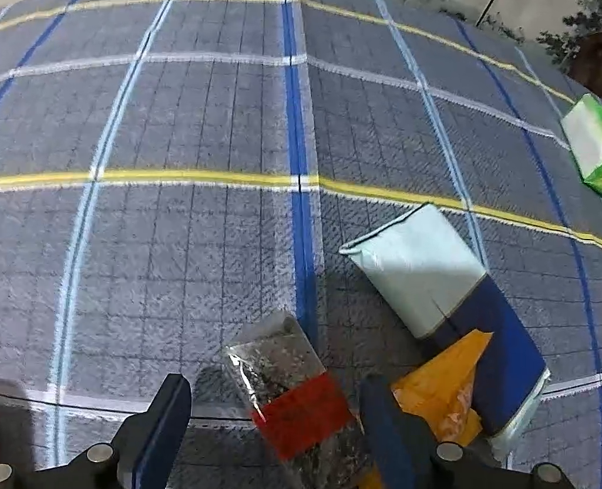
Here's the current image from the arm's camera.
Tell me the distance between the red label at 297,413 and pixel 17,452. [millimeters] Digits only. 121
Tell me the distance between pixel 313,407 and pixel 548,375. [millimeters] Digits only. 134
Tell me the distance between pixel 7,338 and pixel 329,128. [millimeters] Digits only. 200
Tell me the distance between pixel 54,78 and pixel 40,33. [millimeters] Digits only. 94
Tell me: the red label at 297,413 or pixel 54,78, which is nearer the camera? red label at 297,413
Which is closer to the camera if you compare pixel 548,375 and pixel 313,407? pixel 313,407
